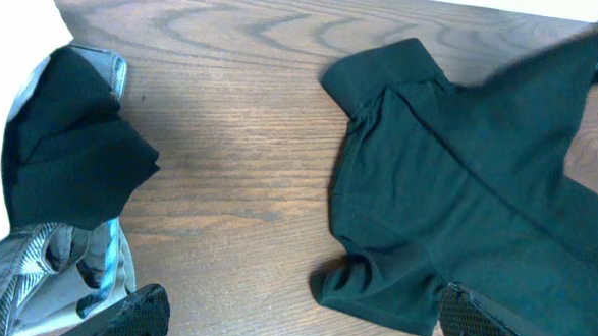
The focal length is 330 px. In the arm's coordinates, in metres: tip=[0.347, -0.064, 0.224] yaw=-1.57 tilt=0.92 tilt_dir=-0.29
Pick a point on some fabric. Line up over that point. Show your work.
Fabric: at (77, 158)
Spot straight below the gripper: (210, 316)
Gap right in the picture ≈ -0.109 m
Gap up in the picture ≈ 0.095 m
Picture right, in the arm's axes = (cos(yaw), sin(yaw)) = (cos(-1.57), sin(-1.57)) = (0.001, -1.000)
Picture up, in the arm's axes = (-sin(yaw), cos(yaw)) = (1.000, 0.001)
Move = gap right * picture right + gap up * picture up = -0.109 * (0.001, -1.000) + 0.095 * (1.000, 0.001) = (0.095, 0.109) m
Goal = tip + move = (0.347, -0.064) + (0.095, 0.109) = (0.442, 0.045) m
Distance to move = sqrt(0.095^2 + 0.109^2) = 0.145 m
Lined up to begin with (within 0.02 m)? 0.145 >= 0.02, so no
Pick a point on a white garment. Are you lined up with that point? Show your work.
White garment: at (23, 31)
Spot straight below the gripper: (210, 316)
Gap right in the picture ≈ -0.154 m
Gap up in the picture ≈ 0.170 m
Picture right, in the arm's axes = (cos(yaw), sin(yaw)) = (cos(-1.57), sin(-1.57)) = (0.001, -1.000)
Picture up, in the arm's axes = (-sin(yaw), cos(yaw)) = (1.000, 0.001)
Move = gap right * picture right + gap up * picture up = -0.154 * (0.001, -1.000) + 0.170 * (1.000, 0.001) = (0.170, 0.154) m
Goal = tip + move = (0.347, -0.064) + (0.170, 0.154) = (0.517, 0.090) m
Distance to move = sqrt(0.170^2 + 0.154^2) = 0.229 m
Lined up (within 0.02 m)? 0.229 >= 0.02, so no
